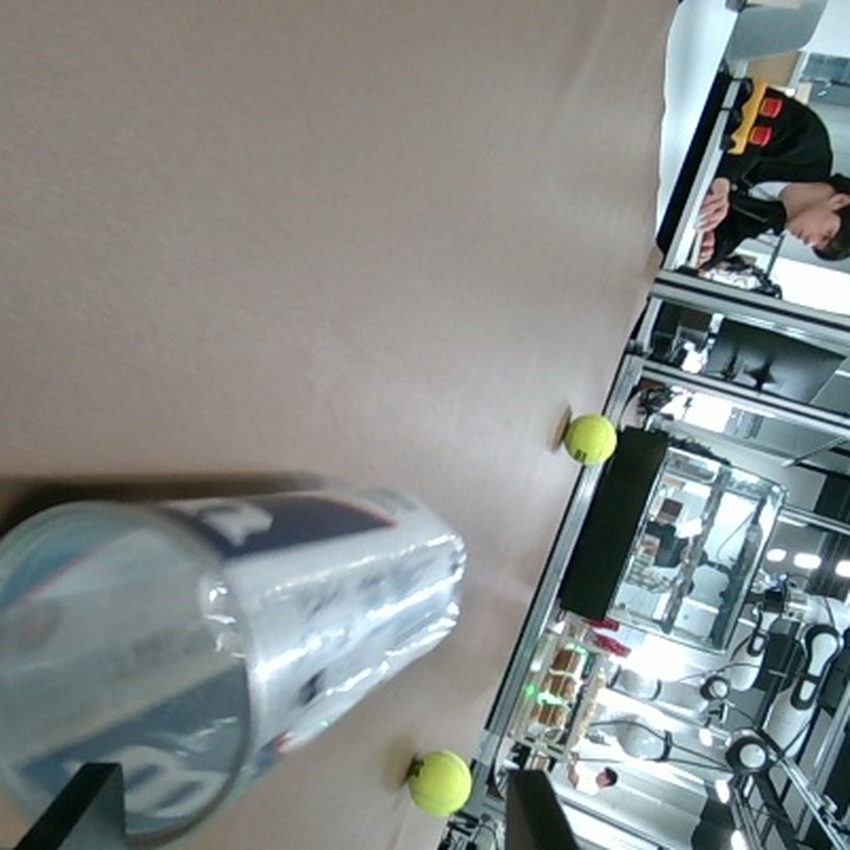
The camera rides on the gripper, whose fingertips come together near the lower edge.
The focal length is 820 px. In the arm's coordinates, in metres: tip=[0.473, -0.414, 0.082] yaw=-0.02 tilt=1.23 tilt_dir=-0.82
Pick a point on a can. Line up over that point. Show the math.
Can: pixel (215, 647)
Going straight down, the gripper lands at: (48, 694)
Gap right in the picture ≈ 0.024 m
Gap up in the picture ≈ 0.004 m
Picture right, in the arm's axes = (cos(yaw), sin(yaw)) = (cos(-0.02), sin(-0.02)) = (1.000, -0.020)
Picture up, in the arm's axes = (-sin(yaw), cos(yaw)) = (0.020, 1.000)
Move = gap right × picture right + gap up × picture up = 0.024 × (1.000, -0.020) + 0.004 × (0.020, 1.000) = (0.024, 0.004) m
New position = tip + move = (0.473, -0.414) + (0.024, 0.004) = (0.497, -0.410) m
Distance to move = √(0.024² + 0.004²) = 0.024 m
Lined up before moving (within 0.02 m)? 0.024 ≥ 0.02, so no
